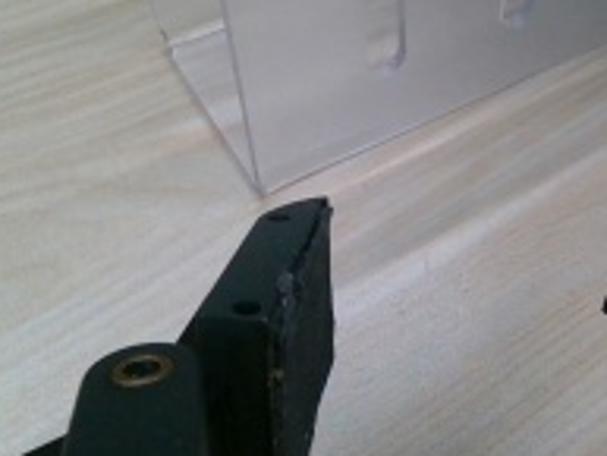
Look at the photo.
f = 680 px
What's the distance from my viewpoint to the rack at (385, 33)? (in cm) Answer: About 16.0 cm.
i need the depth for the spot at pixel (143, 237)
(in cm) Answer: About 17.1 cm.
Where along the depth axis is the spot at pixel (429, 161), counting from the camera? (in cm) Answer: About 17.7 cm.
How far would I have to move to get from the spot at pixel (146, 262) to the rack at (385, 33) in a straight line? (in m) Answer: About 0.078 m.
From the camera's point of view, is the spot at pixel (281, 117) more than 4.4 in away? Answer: Yep.
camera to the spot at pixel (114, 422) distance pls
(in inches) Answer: About 2.6 in.
